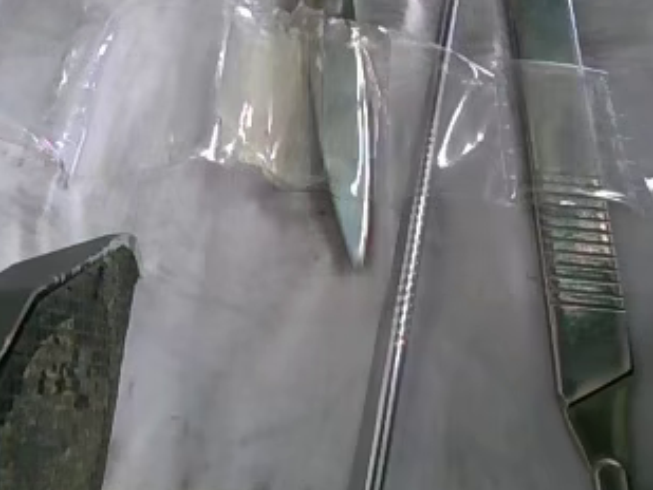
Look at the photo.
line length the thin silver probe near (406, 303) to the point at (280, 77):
4 cm
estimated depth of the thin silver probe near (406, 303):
10 cm
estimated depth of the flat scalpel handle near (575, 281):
10 cm
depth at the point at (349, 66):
12 cm
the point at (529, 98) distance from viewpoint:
12 cm
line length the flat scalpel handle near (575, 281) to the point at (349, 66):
4 cm
